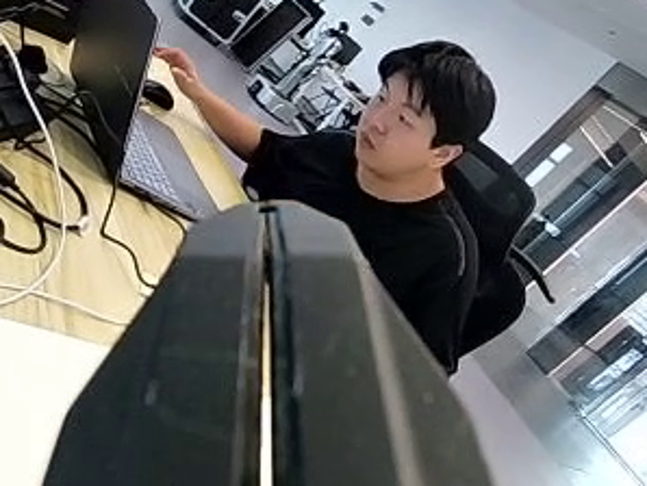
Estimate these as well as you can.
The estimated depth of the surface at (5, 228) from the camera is 23 inches.
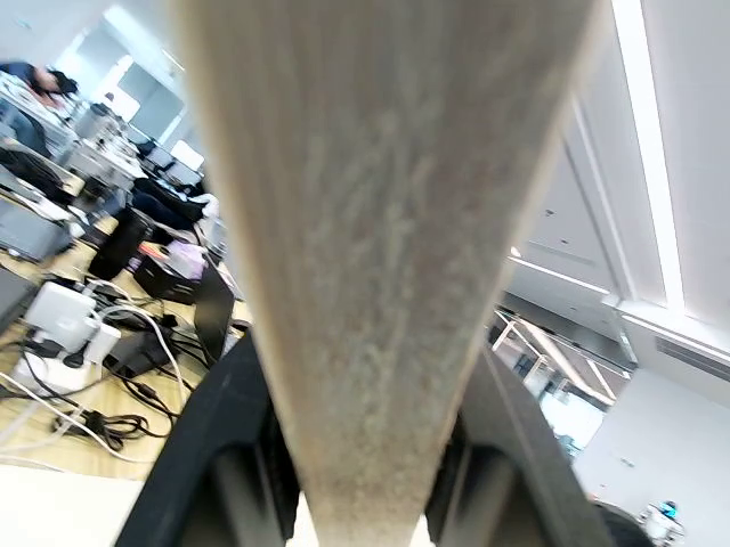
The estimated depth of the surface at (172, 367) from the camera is 32 inches.
